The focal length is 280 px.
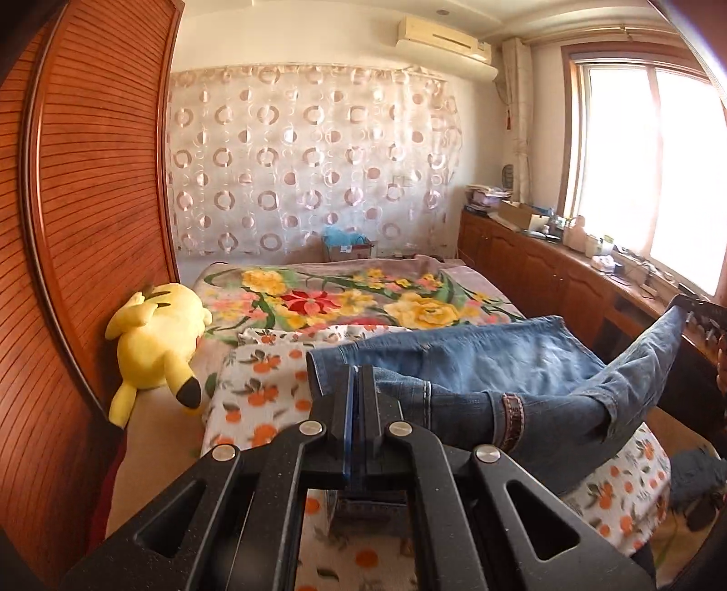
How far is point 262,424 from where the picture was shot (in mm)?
302

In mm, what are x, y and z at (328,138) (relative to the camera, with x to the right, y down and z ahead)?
(-197, -1164, 1694)

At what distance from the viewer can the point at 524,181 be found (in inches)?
69.45

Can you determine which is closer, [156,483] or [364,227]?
[156,483]

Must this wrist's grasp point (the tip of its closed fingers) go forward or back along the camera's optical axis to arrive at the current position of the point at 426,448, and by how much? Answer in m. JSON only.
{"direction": "back", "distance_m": 0.060}

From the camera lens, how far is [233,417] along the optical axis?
0.304 m

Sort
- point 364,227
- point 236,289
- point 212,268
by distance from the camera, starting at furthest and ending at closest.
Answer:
point 364,227
point 212,268
point 236,289

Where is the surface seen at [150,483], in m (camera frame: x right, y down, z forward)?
(-0.399, 0.341, 0.353)

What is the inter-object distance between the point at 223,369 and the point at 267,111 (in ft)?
6.050

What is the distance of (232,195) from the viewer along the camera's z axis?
68.22 inches

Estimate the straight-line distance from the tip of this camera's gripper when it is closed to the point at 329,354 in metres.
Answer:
0.243

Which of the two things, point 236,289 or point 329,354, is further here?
point 236,289

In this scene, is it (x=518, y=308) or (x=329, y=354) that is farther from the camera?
(x=518, y=308)

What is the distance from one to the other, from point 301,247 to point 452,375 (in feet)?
6.056

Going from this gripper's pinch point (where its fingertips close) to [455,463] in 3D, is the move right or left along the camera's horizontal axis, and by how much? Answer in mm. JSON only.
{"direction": "right", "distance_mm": 29}

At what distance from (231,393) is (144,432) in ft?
1.169

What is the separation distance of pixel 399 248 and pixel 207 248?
148.4cm

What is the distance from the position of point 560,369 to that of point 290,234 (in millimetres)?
1905

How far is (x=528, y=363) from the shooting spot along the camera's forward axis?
0.390 m

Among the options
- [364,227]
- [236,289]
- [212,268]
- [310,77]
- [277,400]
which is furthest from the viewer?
[364,227]

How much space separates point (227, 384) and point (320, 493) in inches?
7.85

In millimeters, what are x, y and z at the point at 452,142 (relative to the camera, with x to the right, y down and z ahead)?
(754, -1301, 1861)

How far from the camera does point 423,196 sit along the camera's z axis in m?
2.018

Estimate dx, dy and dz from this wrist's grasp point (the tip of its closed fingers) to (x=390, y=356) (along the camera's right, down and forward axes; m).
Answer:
(0.044, 0.030, 0.238)

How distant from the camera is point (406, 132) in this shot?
5.796 ft

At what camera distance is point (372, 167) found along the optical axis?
186.5cm

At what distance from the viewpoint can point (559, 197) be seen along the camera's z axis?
1.571 metres
